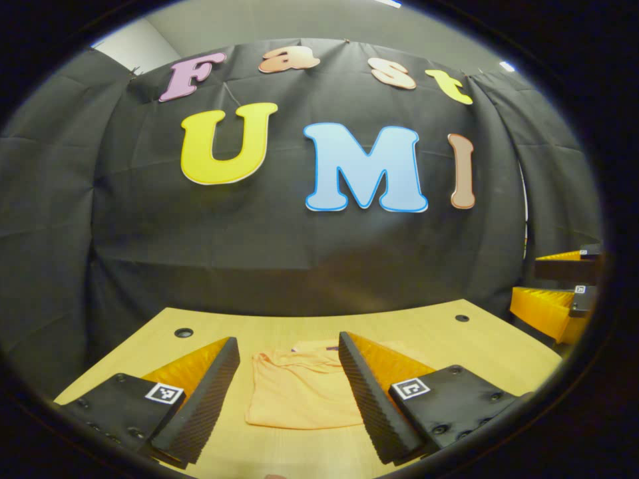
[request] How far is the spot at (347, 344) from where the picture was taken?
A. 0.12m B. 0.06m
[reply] A
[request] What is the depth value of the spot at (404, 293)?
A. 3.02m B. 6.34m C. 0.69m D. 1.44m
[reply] C
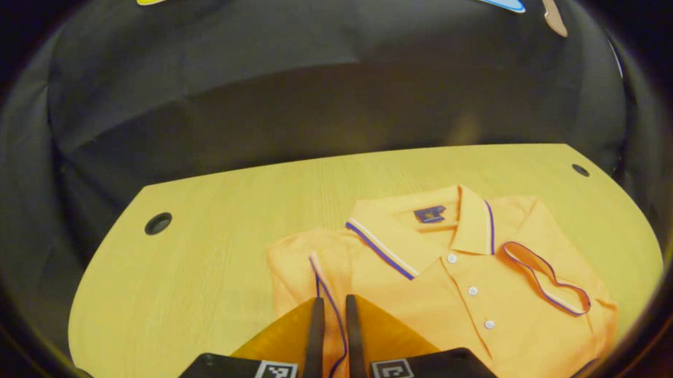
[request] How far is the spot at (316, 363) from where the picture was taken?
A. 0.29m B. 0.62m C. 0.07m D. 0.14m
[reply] C
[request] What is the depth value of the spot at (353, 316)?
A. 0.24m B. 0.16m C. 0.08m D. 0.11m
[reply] D
